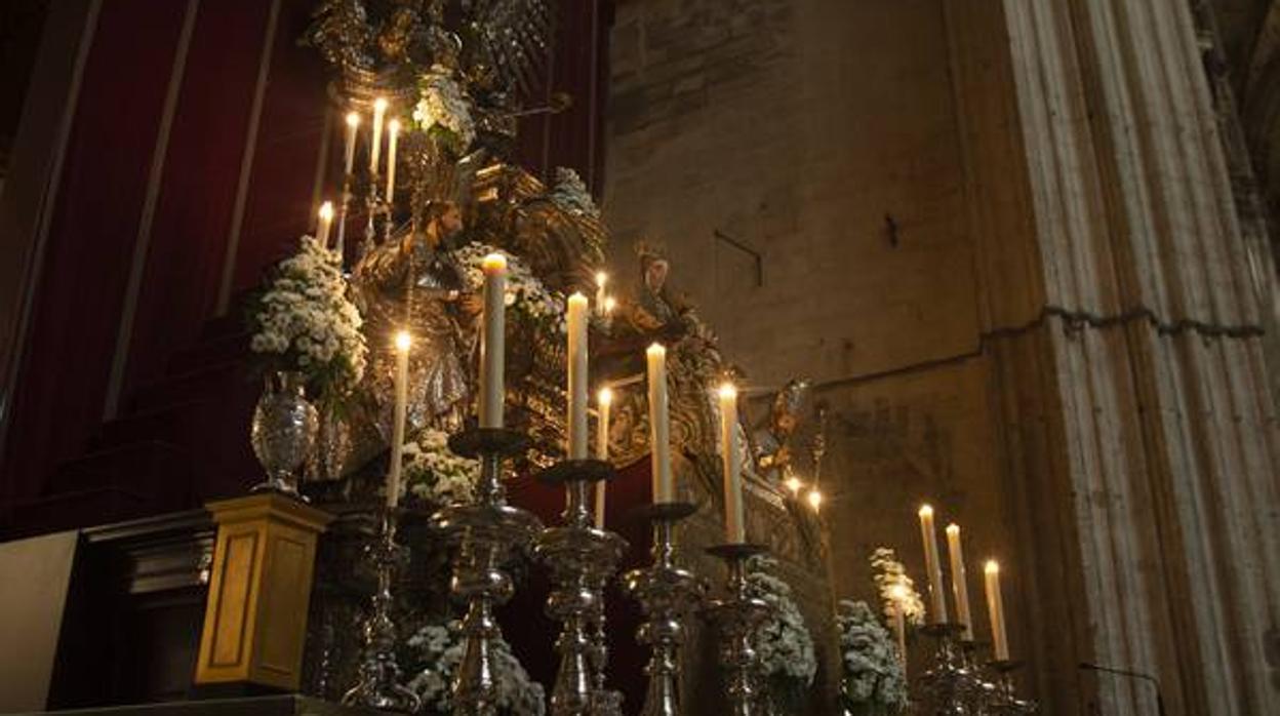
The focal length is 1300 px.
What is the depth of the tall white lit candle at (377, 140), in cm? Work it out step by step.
Opposite edges: (381, 97), (371, 172)
Real size ≈ 27.1 cm
Size in the image = sqrt((381 - 371)^2 + (172 - 97)^2) = 76 px
Distance from the camera = focal length * real size / size in the image = 1300 * 27.1 / 76 = 463.6 cm
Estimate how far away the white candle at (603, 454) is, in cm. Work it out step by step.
Opposite edges: (605, 385), (596, 525)
Real size ≈ 34.8 cm
Size in the image = sqrt((605 - 596)^2 + (525 - 385)^2) = 140 px
Distance from the camera = focal length * real size / size in the image = 1300 * 34.8 / 140 = 323.1 cm
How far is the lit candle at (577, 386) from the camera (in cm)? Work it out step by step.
Opposite edges: (577, 292), (577, 460)
Real size ≈ 29.5 cm
Size in the image = 460 - 292 = 168 px
Distance from the camera = focal length * real size / size in the image = 1300 * 29.5 / 168 = 228.3 cm
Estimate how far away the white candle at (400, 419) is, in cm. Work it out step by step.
Opposite edges: (403, 330), (393, 508)
Real size ≈ 39.3 cm
Size in the image = sqrt((403 - 393)^2 + (508 - 330)^2) = 178 px
Distance from the camera = focal length * real size / size in the image = 1300 * 39.3 / 178 = 287.0 cm
